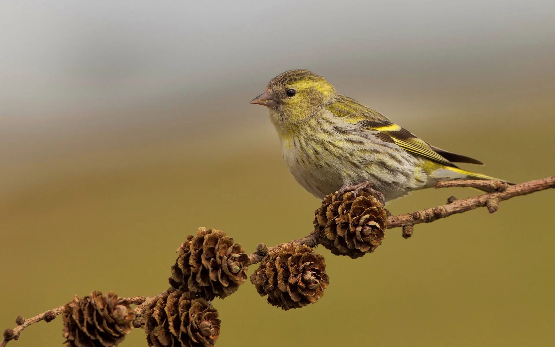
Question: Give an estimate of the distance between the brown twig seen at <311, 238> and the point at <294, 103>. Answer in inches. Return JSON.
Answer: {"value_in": 4.2}

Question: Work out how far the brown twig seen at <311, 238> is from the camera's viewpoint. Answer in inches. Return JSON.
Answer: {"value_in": 10.9}

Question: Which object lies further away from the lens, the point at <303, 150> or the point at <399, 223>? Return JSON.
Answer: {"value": "point at <303, 150>"}

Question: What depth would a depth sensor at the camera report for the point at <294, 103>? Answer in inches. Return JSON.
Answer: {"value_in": 14.3}

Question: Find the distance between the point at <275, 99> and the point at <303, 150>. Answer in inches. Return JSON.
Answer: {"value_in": 1.5}

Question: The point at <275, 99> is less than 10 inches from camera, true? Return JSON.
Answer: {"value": false}

